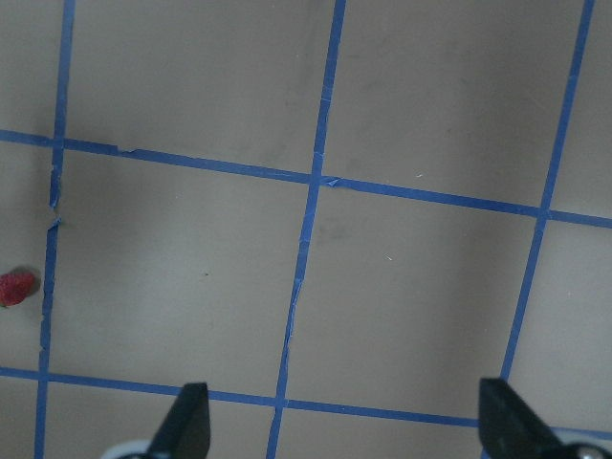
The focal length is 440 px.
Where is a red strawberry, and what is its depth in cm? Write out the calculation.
Position in the image: (15, 284)
Edges: (17, 273), (17, 303)
Size in pixels = 303 - 273 = 30 px
True size ≈ 2.9 cm
Depth = focal length × true size / size in pixels = 440 × 2.9 / 30 = 42.5 cm
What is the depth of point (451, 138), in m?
0.435
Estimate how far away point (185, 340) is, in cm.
45.5
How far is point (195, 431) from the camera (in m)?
0.129
